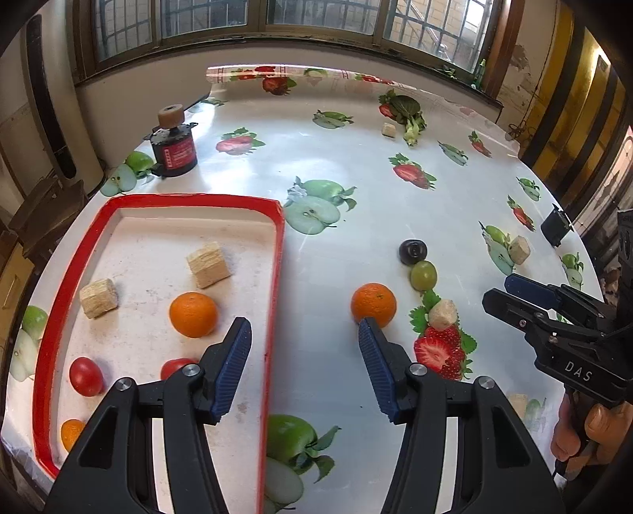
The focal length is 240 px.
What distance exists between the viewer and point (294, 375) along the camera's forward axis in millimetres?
161

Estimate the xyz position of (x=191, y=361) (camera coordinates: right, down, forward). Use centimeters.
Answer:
(-7.4, 6.7, 13.8)

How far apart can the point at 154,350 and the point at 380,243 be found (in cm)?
22.9

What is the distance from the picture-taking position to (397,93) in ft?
1.435

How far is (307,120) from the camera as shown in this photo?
396mm

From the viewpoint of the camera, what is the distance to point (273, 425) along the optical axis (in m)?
0.138

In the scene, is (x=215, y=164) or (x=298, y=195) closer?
(x=298, y=195)

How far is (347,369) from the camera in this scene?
0.167m

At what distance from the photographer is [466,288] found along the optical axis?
8.60 inches

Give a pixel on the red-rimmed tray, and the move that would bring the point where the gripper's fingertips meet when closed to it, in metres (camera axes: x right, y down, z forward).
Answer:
(276, 276), offset (-0.020, -0.022, 0.045)

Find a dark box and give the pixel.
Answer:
(554, 229)

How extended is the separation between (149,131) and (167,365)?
1.747m

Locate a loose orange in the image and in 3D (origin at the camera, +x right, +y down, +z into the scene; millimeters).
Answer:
[373, 304], at (50, 33, 169)

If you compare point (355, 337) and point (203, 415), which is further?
point (355, 337)

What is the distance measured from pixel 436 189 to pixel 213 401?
0.366 m

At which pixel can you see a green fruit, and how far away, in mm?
(423, 275), 197 mm

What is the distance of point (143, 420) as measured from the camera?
59mm

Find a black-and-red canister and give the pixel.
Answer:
(173,150)

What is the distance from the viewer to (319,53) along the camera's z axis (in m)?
0.868

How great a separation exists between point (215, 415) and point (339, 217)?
0.224 metres

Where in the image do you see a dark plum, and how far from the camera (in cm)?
(412, 251), 21.0 cm

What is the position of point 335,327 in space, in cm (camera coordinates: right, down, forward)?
(2.4, 5.4, 18.5)

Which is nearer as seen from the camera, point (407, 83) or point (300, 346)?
point (300, 346)
